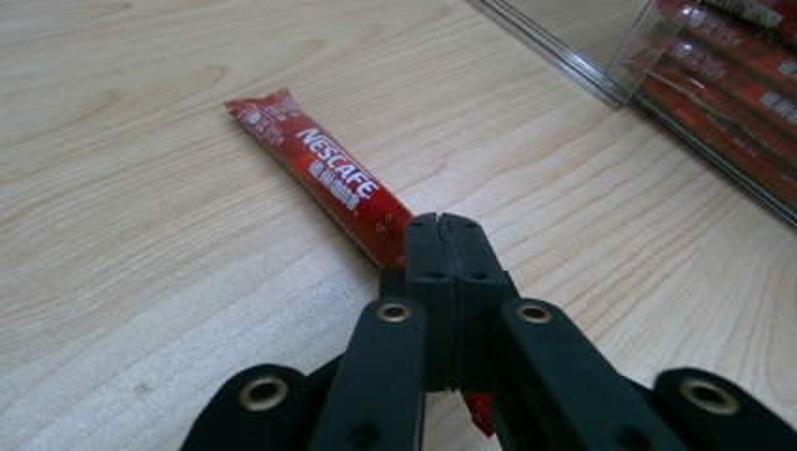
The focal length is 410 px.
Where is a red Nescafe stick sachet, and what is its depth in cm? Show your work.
Position in the image: (329, 185)
Opposite edges: (308, 188), (344, 153)
Size in pixels = √((344 − 308)² + (188 − 153)²) = 50 px
Physical size ≈ 1.5 cm
Distance = focal length × physical size / size in pixels = 410 × 1.5 / 50 = 12.3 cm
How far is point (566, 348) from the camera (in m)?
0.062
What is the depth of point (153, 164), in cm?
14.0
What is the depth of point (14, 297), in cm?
10.8
